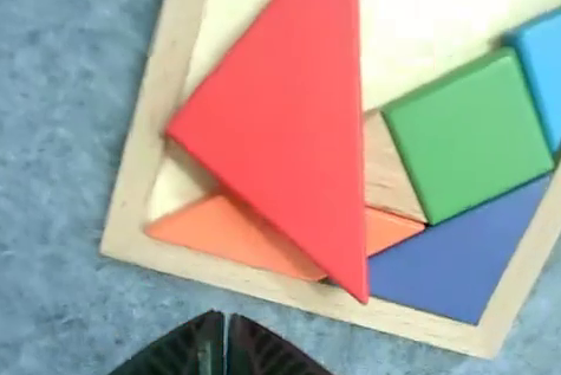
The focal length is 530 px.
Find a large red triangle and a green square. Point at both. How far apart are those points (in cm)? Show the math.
Large red triangle: pixel (286, 138), depth ≈ 14.1 cm
Green square: pixel (469, 134), depth ≈ 14.2 cm
Offset in the image plane ≈ 4.9 cm
Depth offset = 14.2 - 14.1 = 0.1 cm
Total distance = √(offset in the image plane² + depth offset²) = √(4.9² + 0.1²) = 4.9 cm
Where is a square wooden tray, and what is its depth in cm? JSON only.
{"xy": [139, 240], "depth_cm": 15.2}
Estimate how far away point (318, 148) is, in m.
0.142
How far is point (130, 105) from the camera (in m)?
0.147
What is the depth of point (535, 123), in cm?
14.1
